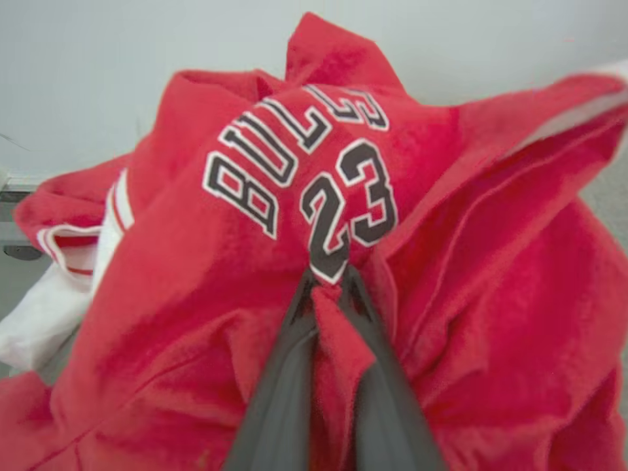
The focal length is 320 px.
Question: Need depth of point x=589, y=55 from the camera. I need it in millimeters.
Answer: 287 mm.

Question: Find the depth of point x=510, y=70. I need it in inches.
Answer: 12.3 in.

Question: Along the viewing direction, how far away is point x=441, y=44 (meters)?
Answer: 0.304 m.

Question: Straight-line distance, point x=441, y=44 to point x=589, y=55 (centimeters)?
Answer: 14.2 cm.

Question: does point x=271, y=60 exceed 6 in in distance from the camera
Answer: Yes.

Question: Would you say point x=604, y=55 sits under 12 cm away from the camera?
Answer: No.

